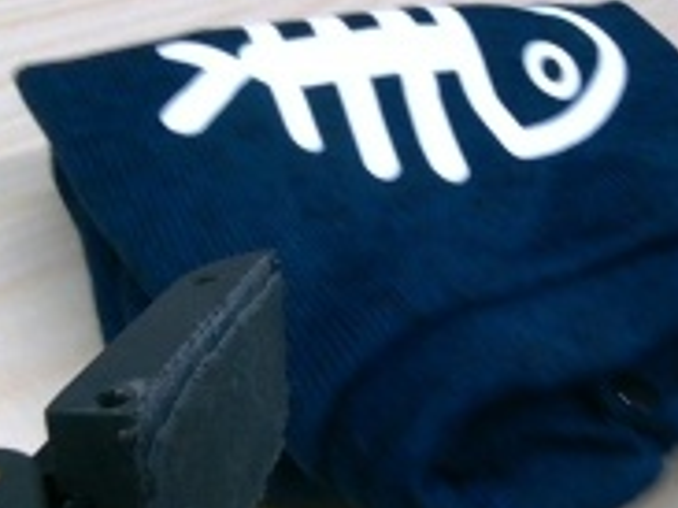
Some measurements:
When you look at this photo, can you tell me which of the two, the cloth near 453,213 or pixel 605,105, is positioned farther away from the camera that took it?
pixel 605,105

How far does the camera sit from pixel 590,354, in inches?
Depth: 6.8 in.

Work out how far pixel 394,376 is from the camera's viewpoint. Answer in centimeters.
That's 14.9 cm.

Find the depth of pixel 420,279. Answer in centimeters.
The depth is 17.2 cm.

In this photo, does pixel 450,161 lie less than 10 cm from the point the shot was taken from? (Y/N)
N.

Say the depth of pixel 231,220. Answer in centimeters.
Pixel 231,220 sits about 17.9 cm away.

